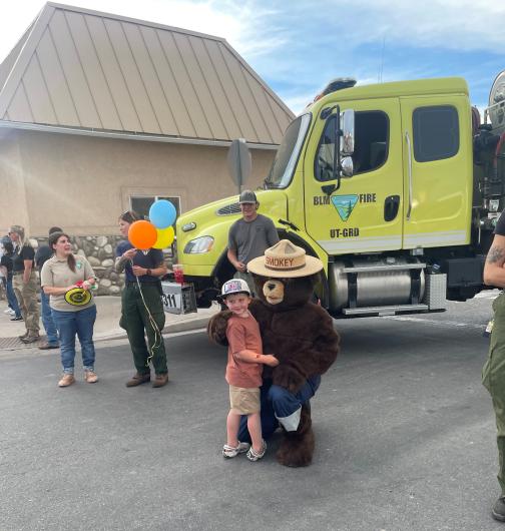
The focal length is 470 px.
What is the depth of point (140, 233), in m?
4.36
